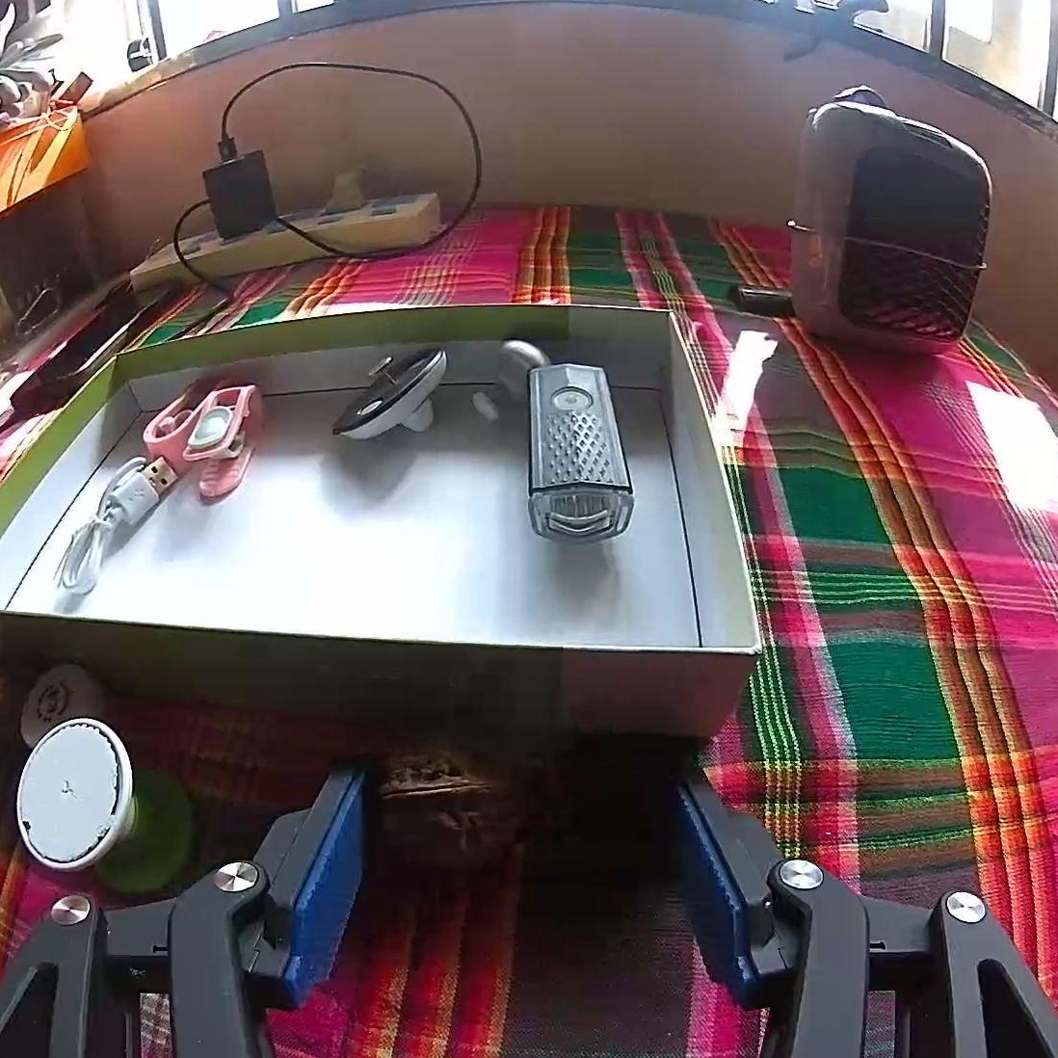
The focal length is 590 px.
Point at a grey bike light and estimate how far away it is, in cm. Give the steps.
Pixel: (579, 457)
Opposite edges: (530, 453), (623, 452)
Size in pixels = sqrt((623 - 530)^2 + (453 - 452)^2) = 93 px
Real size: about 2.6 cm
Distance from the camera = focal length * real size / size in pixels = 590 * 2.6 / 93 = 16.5 cm
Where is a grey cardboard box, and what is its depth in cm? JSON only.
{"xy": [343, 664], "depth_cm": 11.4}
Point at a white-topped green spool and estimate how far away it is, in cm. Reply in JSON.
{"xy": [73, 804], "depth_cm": 9.1}
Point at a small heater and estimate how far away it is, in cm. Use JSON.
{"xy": [892, 230], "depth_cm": 19.0}
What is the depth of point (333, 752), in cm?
13.1
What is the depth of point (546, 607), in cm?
15.3
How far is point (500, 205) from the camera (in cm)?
41.7
